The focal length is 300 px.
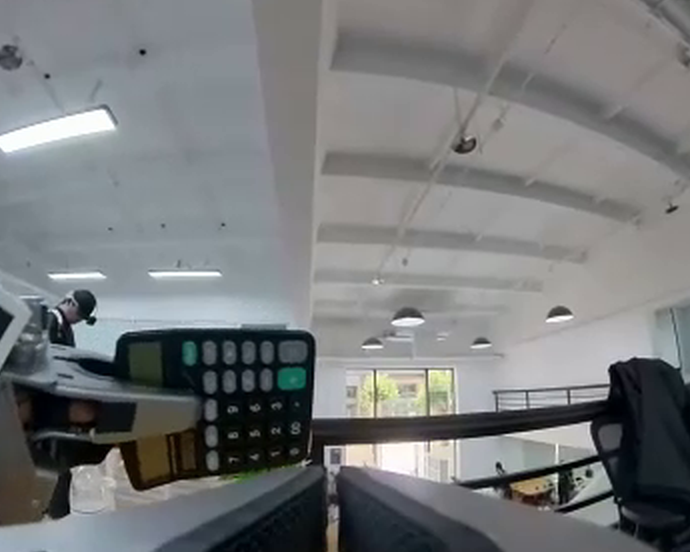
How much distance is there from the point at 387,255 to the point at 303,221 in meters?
3.52

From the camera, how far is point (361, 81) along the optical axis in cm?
266.1

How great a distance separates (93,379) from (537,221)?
579.6 centimetres

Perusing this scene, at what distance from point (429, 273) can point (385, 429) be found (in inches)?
225.58

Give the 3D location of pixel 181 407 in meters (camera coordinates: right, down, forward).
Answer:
(-0.112, 0.087, 0.176)

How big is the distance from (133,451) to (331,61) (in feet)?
9.42

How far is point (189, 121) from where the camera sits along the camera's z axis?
9.483ft

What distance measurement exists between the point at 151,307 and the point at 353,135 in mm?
5302

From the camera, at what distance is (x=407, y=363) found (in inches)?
277.84

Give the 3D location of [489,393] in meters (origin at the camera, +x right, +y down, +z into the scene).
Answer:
(3.514, 2.728, 6.596)

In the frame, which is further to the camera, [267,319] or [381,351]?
[381,351]

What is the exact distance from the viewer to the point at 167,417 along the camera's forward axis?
0.17 meters

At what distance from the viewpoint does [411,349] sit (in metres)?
7.09

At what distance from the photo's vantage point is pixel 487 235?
17.355 feet

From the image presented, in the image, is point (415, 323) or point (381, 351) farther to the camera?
point (381, 351)

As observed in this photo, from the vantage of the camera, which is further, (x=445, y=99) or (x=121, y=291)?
(x=121, y=291)

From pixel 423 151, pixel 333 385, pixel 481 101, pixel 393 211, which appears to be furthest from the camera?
pixel 333 385

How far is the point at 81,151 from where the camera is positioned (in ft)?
9.62

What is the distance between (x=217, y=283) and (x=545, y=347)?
288.65 inches

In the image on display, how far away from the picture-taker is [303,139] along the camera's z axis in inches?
51.92

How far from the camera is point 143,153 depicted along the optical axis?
10.504 feet

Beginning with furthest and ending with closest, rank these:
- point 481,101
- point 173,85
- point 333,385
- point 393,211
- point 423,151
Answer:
point 333,385
point 393,211
point 423,151
point 173,85
point 481,101

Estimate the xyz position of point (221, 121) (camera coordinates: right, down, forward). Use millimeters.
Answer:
(-1276, -1671, 2948)
